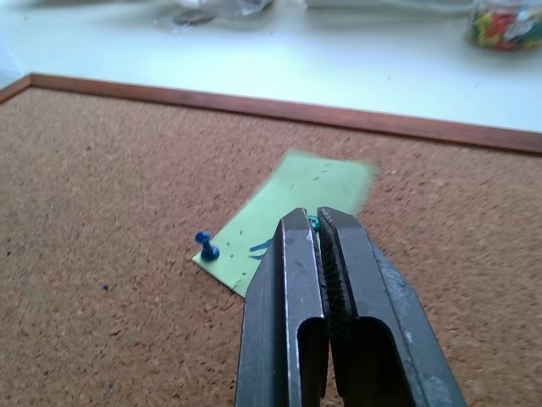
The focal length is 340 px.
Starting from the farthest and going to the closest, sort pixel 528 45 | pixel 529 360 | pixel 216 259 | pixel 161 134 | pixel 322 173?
pixel 528 45 > pixel 161 134 > pixel 322 173 > pixel 216 259 > pixel 529 360

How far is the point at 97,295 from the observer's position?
5.08 inches

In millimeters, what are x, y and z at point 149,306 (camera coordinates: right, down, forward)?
(-44, 38, 124)

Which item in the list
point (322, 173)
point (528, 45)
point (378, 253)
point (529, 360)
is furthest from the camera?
point (528, 45)

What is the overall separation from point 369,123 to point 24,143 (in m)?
0.218

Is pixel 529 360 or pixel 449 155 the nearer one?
pixel 529 360

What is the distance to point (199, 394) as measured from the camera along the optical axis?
0.101 meters

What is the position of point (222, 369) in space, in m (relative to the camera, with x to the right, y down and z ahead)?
(-0.014, 0.053, 0.105)

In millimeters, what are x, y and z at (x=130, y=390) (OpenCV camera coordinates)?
(-43, 59, 104)

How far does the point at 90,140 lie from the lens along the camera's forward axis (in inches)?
8.20

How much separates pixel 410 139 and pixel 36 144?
228mm

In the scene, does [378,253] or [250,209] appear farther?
[250,209]

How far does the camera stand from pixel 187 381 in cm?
10.4

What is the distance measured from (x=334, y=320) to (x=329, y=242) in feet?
0.063

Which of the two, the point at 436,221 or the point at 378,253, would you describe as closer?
the point at 378,253

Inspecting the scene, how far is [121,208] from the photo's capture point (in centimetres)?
16.2

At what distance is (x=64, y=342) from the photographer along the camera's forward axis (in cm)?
11.7

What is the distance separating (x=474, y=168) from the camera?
0.528 ft

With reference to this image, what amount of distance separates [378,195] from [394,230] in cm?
2.1

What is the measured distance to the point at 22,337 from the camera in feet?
0.393

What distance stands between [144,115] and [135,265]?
0.407 feet

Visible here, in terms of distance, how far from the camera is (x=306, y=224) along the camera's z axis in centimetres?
8.4

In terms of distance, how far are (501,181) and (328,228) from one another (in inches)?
4.71
